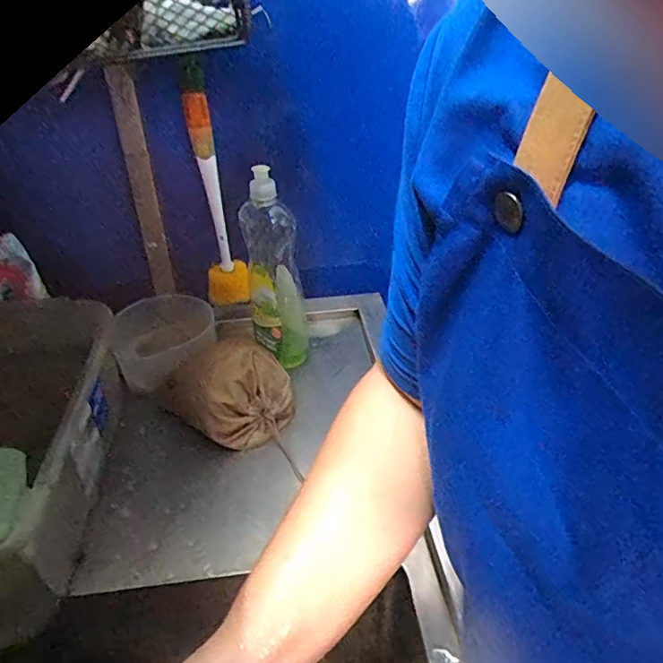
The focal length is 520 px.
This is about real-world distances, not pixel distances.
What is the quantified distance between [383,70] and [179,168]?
30.9 cm

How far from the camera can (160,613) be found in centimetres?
49.7

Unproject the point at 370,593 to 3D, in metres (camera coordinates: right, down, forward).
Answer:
(0.025, 0.166, 0.328)

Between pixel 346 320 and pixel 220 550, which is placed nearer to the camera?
pixel 220 550

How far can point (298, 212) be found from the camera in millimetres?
640

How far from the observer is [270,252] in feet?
2.177

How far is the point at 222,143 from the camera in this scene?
65.1 centimetres

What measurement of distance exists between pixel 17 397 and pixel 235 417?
0.313 metres

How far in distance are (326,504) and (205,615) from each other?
0.262 m

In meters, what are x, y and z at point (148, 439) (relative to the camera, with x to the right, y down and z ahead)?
(-0.227, 0.134, 0.640)

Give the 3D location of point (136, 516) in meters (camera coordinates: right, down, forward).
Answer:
(-0.205, 0.194, 0.542)

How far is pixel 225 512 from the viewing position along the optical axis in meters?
0.551

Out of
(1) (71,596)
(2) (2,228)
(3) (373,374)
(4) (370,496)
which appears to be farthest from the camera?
(2) (2,228)

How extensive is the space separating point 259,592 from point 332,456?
0.095 metres

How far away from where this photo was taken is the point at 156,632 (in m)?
0.507

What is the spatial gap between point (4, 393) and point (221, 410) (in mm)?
309

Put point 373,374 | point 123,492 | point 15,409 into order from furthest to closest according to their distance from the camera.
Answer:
point 15,409 > point 123,492 > point 373,374

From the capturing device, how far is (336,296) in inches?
34.05

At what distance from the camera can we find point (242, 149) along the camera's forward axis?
663 millimetres

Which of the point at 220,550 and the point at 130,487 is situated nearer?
the point at 220,550

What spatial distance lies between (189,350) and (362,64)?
407 mm

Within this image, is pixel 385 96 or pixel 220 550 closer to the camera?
pixel 220 550

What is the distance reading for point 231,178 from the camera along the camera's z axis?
695 mm
